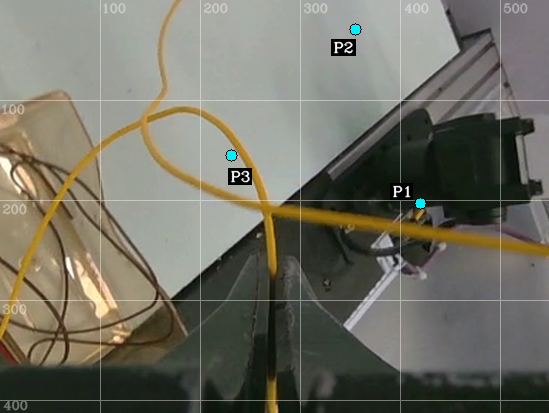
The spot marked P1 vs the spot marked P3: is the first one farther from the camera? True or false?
true

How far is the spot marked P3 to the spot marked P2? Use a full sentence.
From the spot marked P3 to the spot marked P2 it is 8.3 in.

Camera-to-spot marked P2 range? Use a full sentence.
The spot marked P2 has a depth from the camera of 21.5 in.

